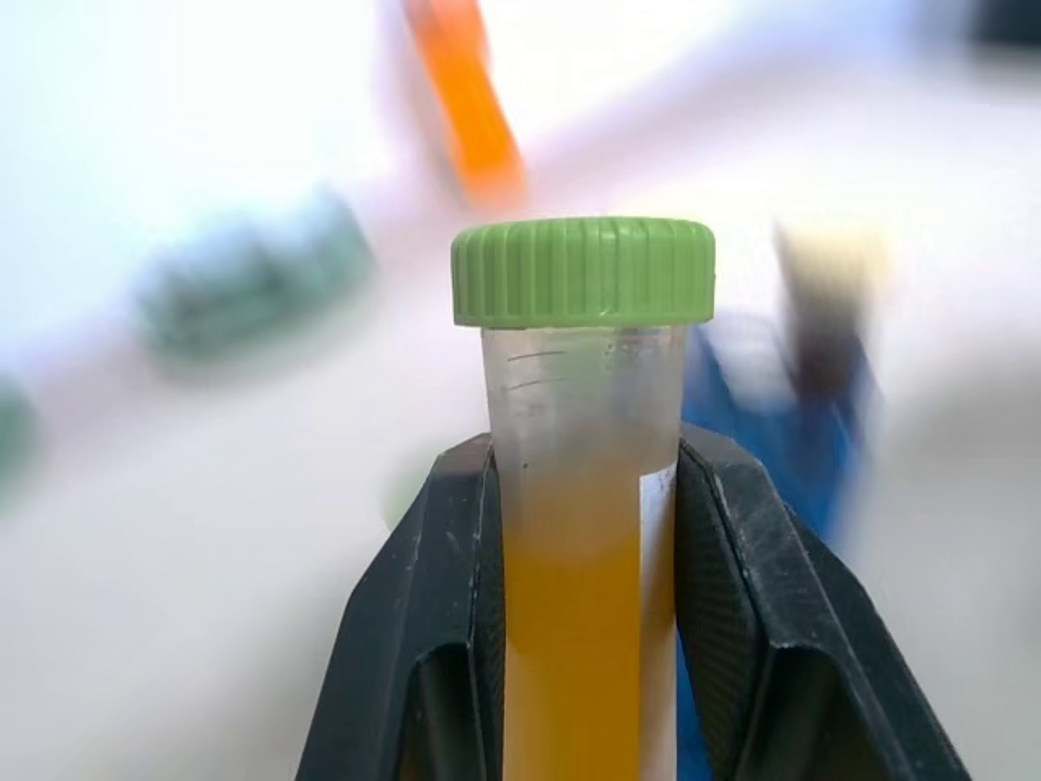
Operator: What's your best estimate of how long the green cap is?
[a] 5 centimeters
[b] 3 centimeters
Robot: b
Operator: depth from camera for the green cap
[a] 2 centimeters
[b] 4 centimeters
[c] 1 centimeter
[d] 7 centimeters
Robot: d
